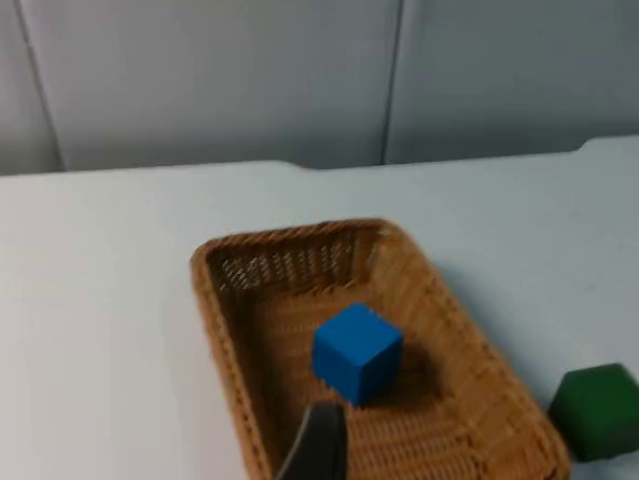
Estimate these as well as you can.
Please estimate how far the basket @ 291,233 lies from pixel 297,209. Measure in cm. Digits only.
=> 14.7
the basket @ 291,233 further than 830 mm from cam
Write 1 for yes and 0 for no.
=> 0
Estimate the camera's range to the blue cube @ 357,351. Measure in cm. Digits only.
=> 48.3
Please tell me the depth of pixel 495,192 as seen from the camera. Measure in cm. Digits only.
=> 78.5
